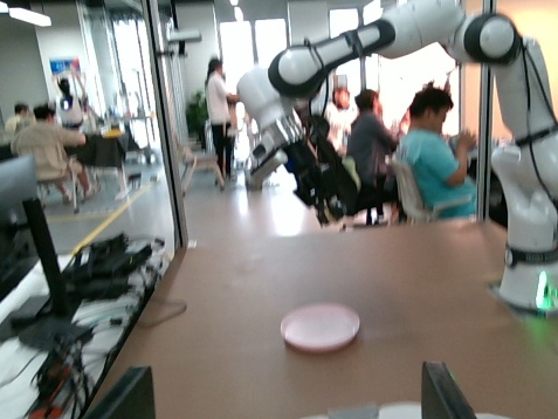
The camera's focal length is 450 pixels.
From the camera's viewpoint, the farther of the spot at (432, 403) and the pink plate located at (321, 327) is the pink plate located at (321, 327).
A straight line from the pink plate located at (321, 327) to the spot at (225, 279) would be 0.5 meters long.
In this image, the depth of the spot at (21, 327) is roughly 1.2 meters.
The camera is separated from the spot at (288, 410) by 0.8 meters.
In camera coordinates, the spot at (274, 282) has a depth of 1.4 meters.
Looking through the camera, the spot at (85, 263) is about 1.4 meters away.
